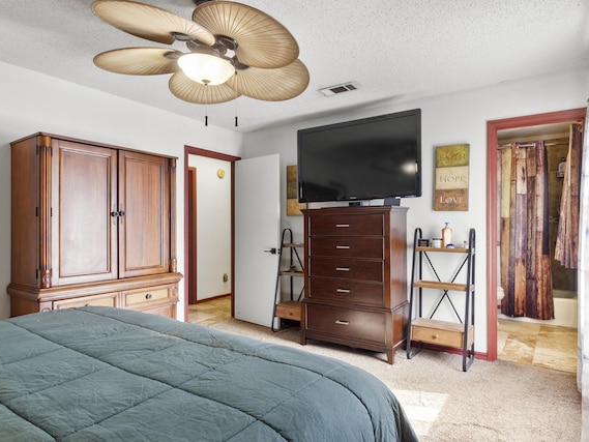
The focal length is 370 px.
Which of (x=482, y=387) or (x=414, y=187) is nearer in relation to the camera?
(x=482, y=387)

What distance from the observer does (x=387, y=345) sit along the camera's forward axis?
3193 millimetres

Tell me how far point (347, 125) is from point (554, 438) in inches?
110

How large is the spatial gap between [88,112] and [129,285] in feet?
5.23

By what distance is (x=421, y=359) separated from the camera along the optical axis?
10.8 feet

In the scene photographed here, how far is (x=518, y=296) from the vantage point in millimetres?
4505

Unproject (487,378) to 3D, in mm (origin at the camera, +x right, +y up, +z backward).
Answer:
(1487, -1215, -2872)

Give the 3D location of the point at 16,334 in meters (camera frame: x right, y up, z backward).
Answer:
(-1.12, -0.46, -1.53)

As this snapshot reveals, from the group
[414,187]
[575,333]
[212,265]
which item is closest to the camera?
[414,187]

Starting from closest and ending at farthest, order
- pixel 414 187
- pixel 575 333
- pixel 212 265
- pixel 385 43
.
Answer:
pixel 385 43 < pixel 414 187 < pixel 575 333 < pixel 212 265

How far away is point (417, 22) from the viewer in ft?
7.25

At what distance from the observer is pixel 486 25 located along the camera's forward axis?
2243 mm

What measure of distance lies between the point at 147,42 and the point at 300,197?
202 cm

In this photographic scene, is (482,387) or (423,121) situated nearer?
(482,387)

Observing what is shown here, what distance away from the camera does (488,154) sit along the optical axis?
10.7 feet

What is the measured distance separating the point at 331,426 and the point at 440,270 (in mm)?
2836

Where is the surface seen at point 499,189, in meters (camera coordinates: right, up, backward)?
(2.54, 0.38, -4.60)

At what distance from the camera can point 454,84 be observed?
320cm

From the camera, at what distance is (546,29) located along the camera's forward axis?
2.27 meters

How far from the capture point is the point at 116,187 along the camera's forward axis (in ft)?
9.66

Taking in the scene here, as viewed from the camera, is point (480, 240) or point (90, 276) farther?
point (480, 240)

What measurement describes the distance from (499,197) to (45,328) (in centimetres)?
474

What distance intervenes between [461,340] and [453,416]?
87cm
